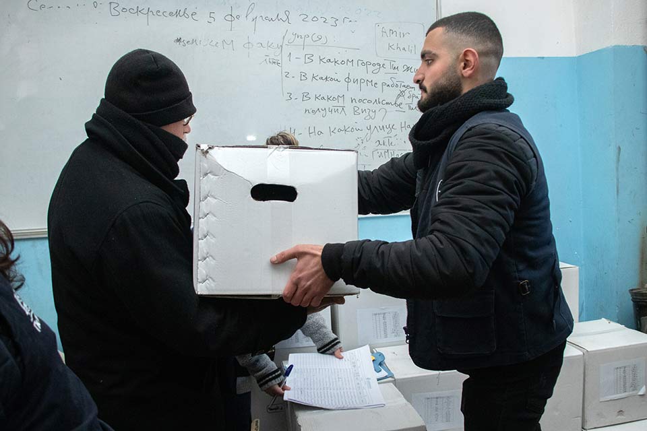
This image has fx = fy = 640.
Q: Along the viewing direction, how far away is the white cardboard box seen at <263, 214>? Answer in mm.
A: 1378 mm
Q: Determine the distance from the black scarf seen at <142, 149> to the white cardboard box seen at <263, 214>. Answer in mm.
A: 330 mm
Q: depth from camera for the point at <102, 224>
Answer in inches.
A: 53.2 in
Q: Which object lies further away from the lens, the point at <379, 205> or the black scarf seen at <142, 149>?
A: the point at <379, 205>
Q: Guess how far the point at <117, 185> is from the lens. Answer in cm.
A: 138.4 cm
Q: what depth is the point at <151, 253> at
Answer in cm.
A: 134.5 cm
